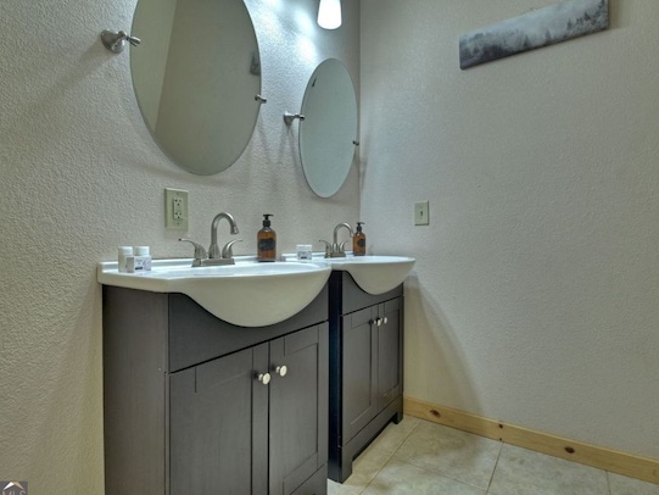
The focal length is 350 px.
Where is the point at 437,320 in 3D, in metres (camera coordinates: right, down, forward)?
(0.52, 0.35, 1.64)

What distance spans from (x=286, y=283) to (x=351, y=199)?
112 cm

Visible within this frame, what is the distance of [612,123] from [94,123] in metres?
1.68

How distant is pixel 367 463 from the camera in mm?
1327

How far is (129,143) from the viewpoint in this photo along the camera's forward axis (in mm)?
969

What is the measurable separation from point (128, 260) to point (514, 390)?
153 centimetres

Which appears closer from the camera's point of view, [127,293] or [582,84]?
[127,293]

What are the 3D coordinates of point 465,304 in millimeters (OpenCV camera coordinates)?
(623, 258, 1561)

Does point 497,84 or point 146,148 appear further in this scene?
point 497,84

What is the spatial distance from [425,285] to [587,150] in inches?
33.3

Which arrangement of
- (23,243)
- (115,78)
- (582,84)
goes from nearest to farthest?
(23,243) < (115,78) < (582,84)

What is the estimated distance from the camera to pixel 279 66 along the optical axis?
56.6 inches

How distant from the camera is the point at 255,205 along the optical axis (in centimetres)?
134

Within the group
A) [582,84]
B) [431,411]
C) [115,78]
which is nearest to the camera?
[115,78]

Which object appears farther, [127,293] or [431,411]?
[431,411]

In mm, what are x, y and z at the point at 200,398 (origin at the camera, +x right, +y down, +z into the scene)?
(-287, 335, 783)

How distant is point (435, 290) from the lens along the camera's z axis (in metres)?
1.64

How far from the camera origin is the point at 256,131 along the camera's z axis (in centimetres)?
134

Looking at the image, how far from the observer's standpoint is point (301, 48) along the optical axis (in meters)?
1.55

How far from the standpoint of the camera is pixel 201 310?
79 cm

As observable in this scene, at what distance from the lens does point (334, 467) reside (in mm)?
1240

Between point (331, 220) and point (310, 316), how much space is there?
0.73m

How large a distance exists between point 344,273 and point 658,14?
4.68 ft
